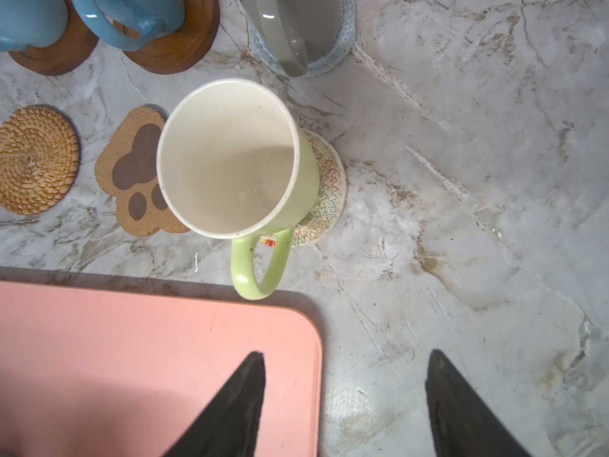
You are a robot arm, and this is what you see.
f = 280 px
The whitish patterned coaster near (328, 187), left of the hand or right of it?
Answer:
left
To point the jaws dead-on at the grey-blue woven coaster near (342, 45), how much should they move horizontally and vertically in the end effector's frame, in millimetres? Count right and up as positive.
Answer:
[-5, +99]
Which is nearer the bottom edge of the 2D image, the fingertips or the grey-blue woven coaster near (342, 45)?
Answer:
the fingertips
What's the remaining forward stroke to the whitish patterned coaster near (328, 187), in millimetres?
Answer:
167
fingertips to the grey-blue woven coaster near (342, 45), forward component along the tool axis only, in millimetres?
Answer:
230
